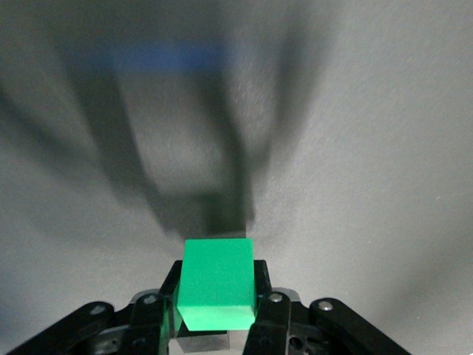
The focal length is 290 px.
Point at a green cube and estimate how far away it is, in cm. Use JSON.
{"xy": [216, 297], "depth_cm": 12.9}
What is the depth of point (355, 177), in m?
0.148
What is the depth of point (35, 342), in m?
0.094
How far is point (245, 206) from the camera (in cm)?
15.9
